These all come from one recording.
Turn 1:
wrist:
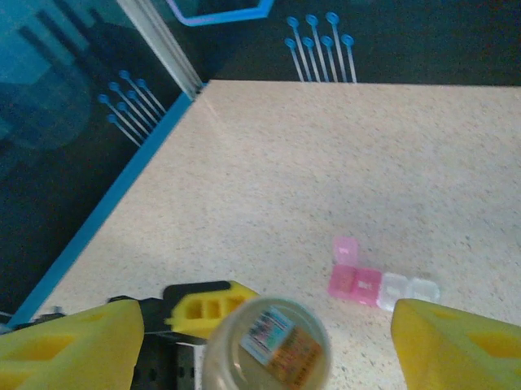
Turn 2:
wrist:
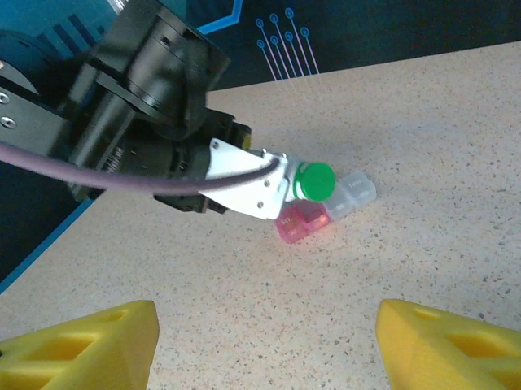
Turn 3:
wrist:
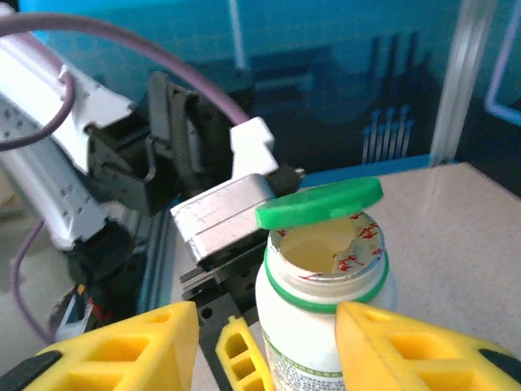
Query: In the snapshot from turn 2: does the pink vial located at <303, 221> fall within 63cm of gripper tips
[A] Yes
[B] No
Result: [A]
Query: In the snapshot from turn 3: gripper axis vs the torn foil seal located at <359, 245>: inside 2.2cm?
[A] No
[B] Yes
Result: [A]
